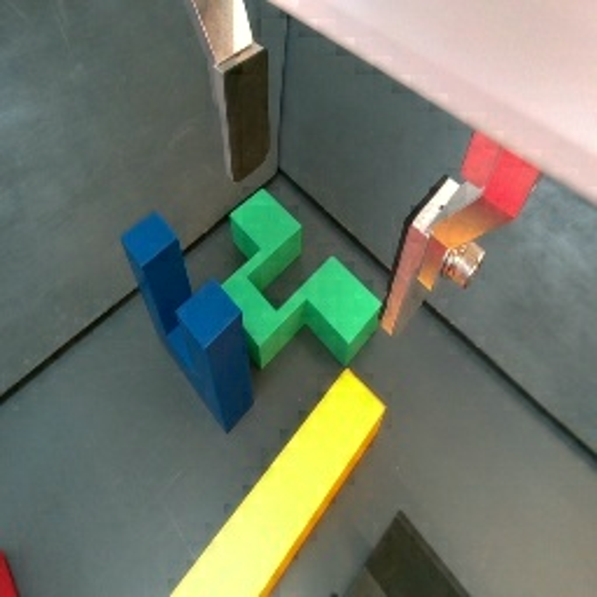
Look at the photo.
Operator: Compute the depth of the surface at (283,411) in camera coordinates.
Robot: 31 cm
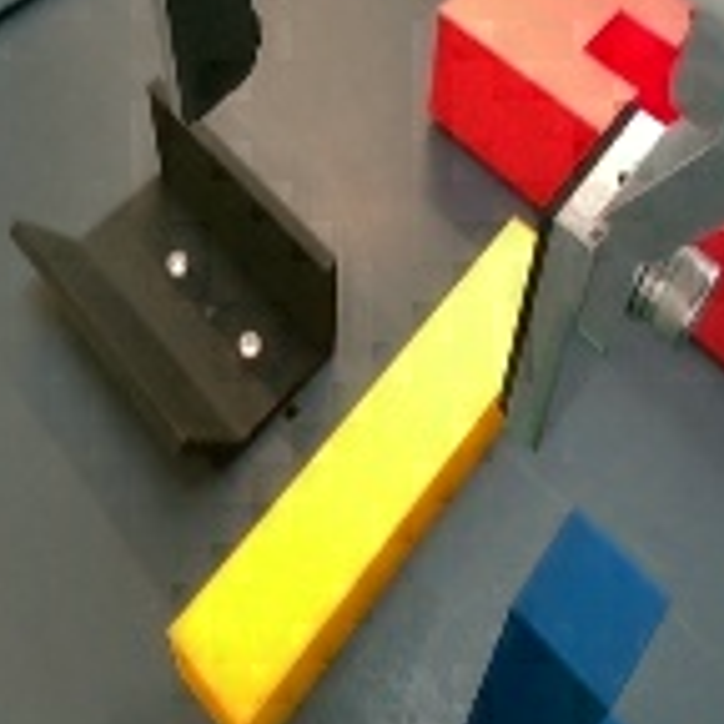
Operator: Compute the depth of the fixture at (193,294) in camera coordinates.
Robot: 37 cm
